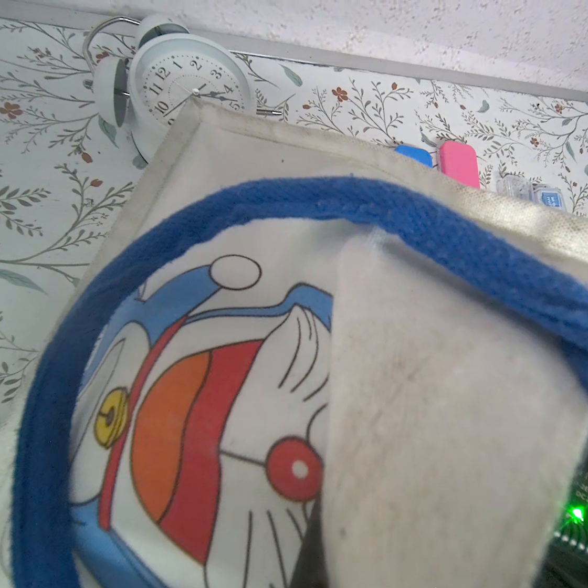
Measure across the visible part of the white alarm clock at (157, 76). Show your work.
True size ≈ 11.5 cm
Endpoints: (97, 104), (222, 47)
Size in the image = √((222 − 97)² + (104 − 47)²) = 137 px
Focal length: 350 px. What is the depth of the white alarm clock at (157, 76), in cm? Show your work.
Distance from the camera = focal length × true size ÷ size in the image = 350 × 11.5 ÷ 137 = 29.4 cm
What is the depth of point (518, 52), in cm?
51.3
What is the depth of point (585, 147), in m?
0.538
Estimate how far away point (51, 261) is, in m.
0.280
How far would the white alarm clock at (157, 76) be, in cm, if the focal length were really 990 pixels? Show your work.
Distance from the camera = focal length × true size ÷ size in the image = 990 × 11.5 ÷ 137 = 83.1 cm
